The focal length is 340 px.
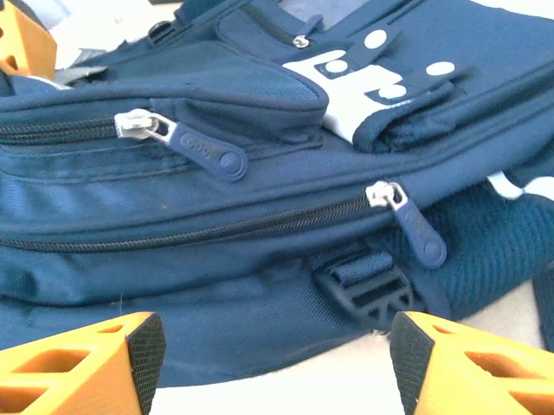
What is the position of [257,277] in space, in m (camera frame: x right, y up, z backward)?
(-0.007, -0.030, -0.145)

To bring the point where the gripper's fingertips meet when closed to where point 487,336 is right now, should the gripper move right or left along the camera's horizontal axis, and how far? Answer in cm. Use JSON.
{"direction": "right", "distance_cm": 4.7}

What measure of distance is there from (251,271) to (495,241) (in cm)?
11.2

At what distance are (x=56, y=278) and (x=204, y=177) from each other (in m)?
0.069

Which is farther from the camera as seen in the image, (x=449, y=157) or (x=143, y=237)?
(x=449, y=157)

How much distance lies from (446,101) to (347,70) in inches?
2.98

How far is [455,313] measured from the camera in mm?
157

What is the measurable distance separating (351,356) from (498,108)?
16.5cm

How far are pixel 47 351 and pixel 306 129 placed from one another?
116mm

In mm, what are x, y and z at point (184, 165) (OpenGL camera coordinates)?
(-33, 14, -124)

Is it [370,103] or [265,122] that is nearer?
[265,122]

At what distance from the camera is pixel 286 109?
0.444ft

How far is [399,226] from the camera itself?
0.482 feet

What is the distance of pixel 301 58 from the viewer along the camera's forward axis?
25.7 cm

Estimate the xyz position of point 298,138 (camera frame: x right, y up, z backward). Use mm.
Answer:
(10, 28, -145)

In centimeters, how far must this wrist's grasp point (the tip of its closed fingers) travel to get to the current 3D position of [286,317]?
5.0

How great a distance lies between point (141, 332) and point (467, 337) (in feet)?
0.245

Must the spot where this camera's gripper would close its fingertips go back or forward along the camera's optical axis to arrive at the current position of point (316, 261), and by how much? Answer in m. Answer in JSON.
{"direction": "forward", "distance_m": 0.051}

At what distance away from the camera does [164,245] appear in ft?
0.427

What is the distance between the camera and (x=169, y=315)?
0.453 ft

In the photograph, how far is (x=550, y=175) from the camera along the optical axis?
6.36 inches

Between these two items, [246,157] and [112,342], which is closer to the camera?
[112,342]

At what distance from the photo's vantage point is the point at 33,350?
0.228 ft

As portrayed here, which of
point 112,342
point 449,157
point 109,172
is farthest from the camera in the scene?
point 449,157

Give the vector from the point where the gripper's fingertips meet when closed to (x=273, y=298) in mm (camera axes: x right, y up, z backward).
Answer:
(-1, -5, -49)

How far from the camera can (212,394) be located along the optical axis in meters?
0.232

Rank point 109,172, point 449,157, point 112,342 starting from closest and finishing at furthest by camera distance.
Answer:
point 112,342
point 109,172
point 449,157
